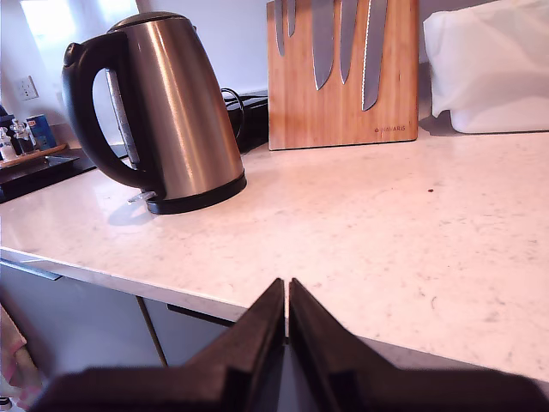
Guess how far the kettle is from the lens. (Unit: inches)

roughly 19.1 inches

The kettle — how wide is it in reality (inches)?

roughly 7.5 inches

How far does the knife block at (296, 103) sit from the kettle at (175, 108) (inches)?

roughly 12.1 inches

